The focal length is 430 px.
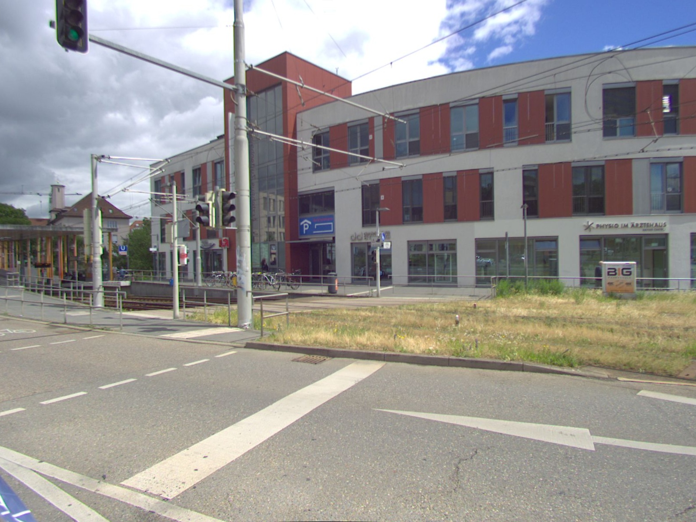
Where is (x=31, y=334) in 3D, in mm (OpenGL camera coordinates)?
(-7797, -1760, -10363)

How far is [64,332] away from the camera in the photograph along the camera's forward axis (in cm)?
1072

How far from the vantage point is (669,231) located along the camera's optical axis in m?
23.3

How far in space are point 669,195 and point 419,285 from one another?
46.3 feet

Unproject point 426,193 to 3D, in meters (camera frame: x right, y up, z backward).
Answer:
(4.75, 3.97, -26.37)

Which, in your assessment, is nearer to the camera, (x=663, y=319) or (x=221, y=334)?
(x=221, y=334)

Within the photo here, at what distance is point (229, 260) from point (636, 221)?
91.7 ft

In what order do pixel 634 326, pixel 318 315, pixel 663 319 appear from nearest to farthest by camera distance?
pixel 634 326 < pixel 663 319 < pixel 318 315

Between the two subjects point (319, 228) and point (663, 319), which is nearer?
point (663, 319)

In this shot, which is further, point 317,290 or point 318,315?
point 317,290

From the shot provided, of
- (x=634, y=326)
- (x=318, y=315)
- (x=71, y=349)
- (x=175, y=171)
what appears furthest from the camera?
(x=175, y=171)

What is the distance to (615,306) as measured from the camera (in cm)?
1354

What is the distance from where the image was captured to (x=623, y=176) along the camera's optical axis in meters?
23.6

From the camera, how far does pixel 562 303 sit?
14.7 m

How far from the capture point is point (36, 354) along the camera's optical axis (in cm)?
768

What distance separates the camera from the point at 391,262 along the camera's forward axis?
2740 centimetres

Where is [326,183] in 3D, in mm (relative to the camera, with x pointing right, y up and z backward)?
(-1527, 5204, -30058)

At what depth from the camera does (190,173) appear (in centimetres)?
4146

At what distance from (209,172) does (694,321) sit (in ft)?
120

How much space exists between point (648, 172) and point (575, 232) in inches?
181

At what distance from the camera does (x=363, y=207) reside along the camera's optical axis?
2855 cm

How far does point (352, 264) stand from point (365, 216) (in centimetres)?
319

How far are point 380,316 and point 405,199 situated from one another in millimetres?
15063
